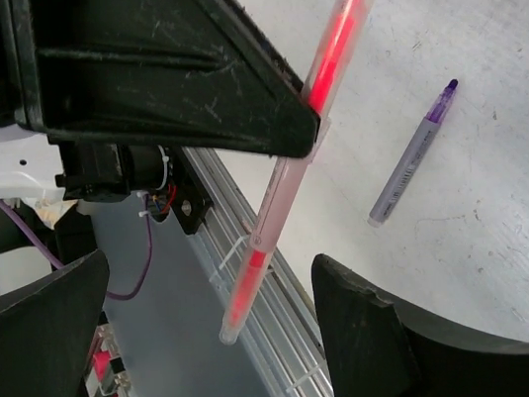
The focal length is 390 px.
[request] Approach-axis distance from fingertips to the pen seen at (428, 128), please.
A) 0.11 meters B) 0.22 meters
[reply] A
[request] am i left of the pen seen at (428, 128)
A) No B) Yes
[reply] B
